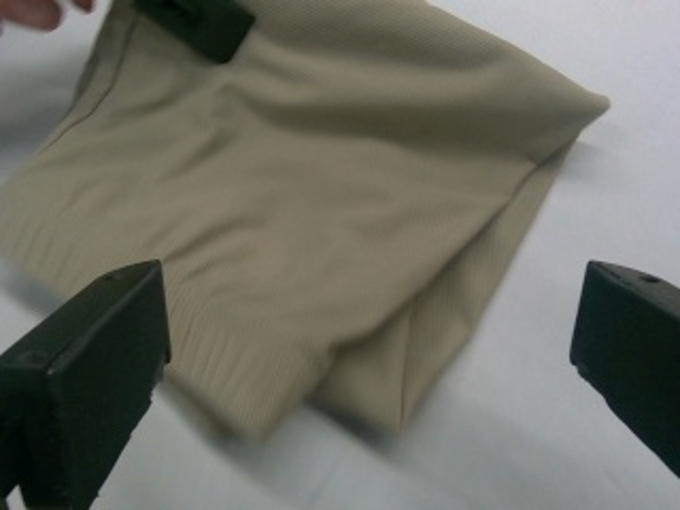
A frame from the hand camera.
depth reading for the point at column 483, row 364: 15.1 centimetres
the point at column 661, row 338 range from camera: 7.4 centimetres
distance from camera to the point at column 262, row 419: 11.3 centimetres
